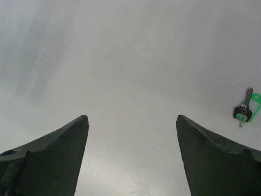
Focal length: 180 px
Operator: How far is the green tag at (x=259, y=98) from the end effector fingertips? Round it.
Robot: Approximately 9 inches
